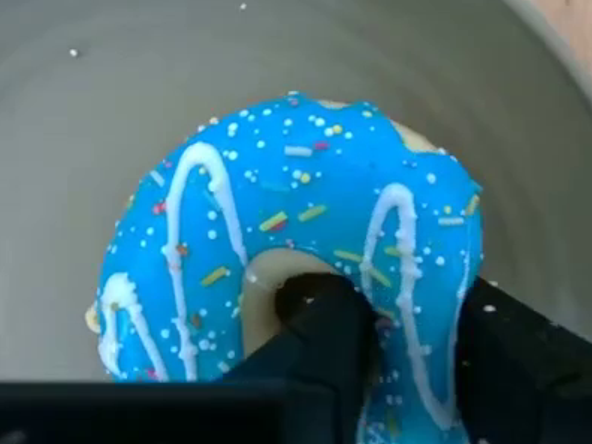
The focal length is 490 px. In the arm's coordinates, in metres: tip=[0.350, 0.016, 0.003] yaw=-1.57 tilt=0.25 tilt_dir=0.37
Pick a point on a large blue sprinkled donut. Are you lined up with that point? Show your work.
Large blue sprinkled donut: at (295, 213)
Spot straight below the gripper: (403, 282)
Gap right in the image ~ -0.019 m
Gap up in the image ~ 0.019 m
Image right, in the arm's axes = (cos(yaw), sin(yaw)) = (cos(-1.57), sin(-1.57)) = (0.001, -1.000)
Image up, in the arm's axes = (-sin(yaw), cos(yaw)) = (1.000, 0.001)
Move = gap right * image right + gap up * image up = -0.019 * (0.001, -1.000) + 0.019 * (1.000, 0.001) = (0.019, 0.019) m
Target = tip + move = (0.350, 0.016) + (0.019, 0.019) = (0.369, 0.035) m
Distance to move = sqrt(0.019**2 + 0.019**2) = 0.027 m
Lined up (within 0.02 m)? 0.027 >= 0.02, so no
